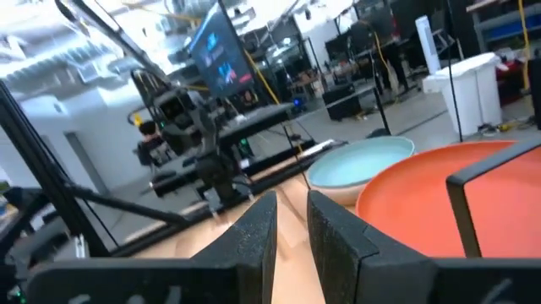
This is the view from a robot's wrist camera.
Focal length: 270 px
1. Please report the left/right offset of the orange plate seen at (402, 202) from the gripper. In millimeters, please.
154 millimeters to the right, approximately.
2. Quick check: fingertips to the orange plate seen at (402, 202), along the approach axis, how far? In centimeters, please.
It's 19.8 centimeters.
